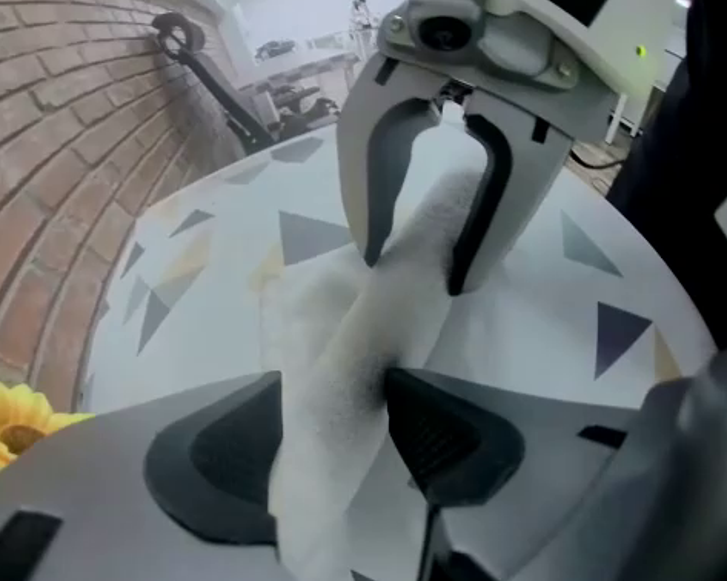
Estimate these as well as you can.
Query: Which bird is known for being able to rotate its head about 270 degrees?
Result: The owl
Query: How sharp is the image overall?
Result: Somewhat soft and blurry
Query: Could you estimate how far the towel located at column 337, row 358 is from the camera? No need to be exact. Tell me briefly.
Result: Roughly 12 cm.
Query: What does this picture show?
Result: Two robotic grippers hold a piece of soft white cloth over a white table decorated with triangles, with a wall and part of a yellow flower at the left.
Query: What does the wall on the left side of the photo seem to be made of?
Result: It seems to be made of reddish-brown bricks.
